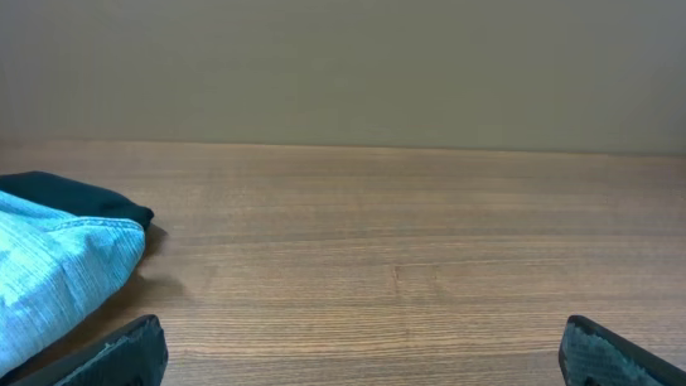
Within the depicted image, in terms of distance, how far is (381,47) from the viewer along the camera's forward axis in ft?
1.81

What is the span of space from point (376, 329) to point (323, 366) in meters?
0.05

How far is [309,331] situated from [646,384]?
274 millimetres

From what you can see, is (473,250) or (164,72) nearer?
(473,250)

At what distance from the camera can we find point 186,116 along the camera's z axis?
594mm

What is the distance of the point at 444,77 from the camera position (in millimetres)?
577

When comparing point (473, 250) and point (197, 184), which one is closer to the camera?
point (473, 250)

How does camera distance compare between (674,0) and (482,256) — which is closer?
(482,256)

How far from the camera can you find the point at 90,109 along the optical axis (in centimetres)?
58.3

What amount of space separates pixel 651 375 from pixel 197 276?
352mm

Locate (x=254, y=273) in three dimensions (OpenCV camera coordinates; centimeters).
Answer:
(-7.9, 7.1, 37.1)

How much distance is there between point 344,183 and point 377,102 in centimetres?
14.5

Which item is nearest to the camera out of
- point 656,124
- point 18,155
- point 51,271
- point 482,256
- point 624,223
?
point 51,271

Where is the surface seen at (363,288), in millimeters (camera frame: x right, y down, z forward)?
(19, 83, 359)

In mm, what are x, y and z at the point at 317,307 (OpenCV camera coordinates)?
(-21, 94, 338)

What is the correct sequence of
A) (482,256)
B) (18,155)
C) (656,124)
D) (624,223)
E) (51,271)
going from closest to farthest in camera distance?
(51,271) < (482,256) < (624,223) < (18,155) < (656,124)

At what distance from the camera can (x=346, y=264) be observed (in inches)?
15.27

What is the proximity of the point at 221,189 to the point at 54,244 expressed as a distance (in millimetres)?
216

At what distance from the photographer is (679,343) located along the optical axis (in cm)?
31.5

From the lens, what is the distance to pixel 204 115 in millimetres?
595

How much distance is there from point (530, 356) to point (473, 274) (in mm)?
95

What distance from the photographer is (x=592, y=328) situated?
0.08m

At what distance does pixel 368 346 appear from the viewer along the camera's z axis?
306 millimetres
